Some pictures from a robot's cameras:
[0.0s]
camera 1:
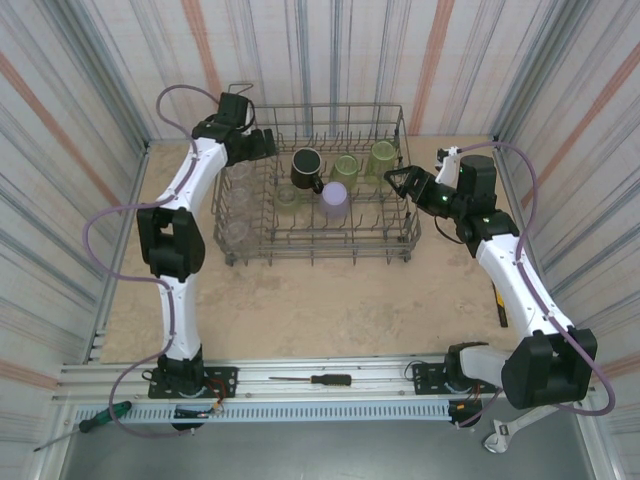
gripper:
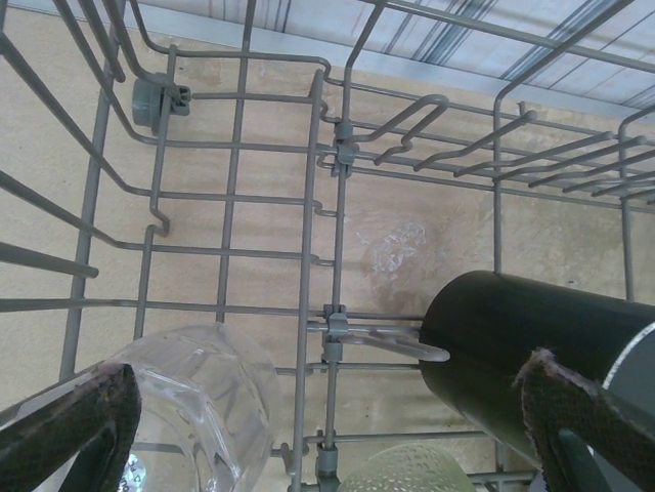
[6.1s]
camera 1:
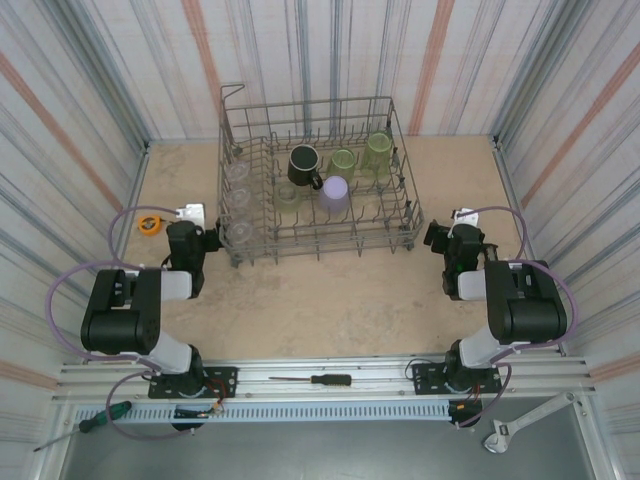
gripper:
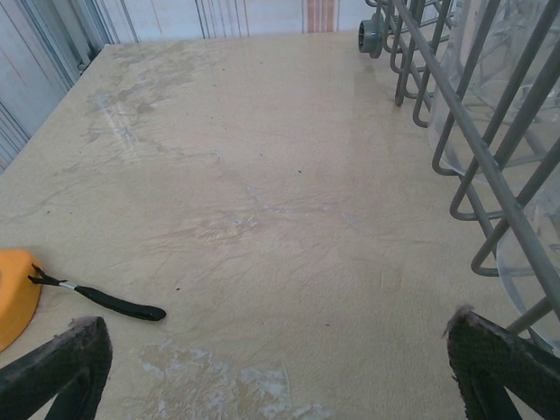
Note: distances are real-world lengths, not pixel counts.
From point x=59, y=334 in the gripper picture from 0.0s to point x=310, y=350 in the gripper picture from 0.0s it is 0.146 meters.
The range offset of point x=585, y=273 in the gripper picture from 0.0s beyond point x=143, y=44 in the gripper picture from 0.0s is 0.059 meters.
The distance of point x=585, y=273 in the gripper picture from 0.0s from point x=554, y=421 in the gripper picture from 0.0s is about 0.293 meters.
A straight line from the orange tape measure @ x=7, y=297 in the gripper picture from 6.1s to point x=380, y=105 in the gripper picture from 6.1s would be 0.274 meters long.
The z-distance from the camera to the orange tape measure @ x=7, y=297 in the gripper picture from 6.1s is 0.171 meters.
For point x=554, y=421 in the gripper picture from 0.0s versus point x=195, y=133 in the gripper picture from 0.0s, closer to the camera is point x=554, y=421 in the gripper picture from 0.0s.
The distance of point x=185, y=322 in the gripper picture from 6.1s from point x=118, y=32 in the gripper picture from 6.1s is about 0.405 meters.
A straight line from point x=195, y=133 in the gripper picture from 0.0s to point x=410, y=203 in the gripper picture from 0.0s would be 0.156 meters long.
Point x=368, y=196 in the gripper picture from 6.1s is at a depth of 0.221 meters.
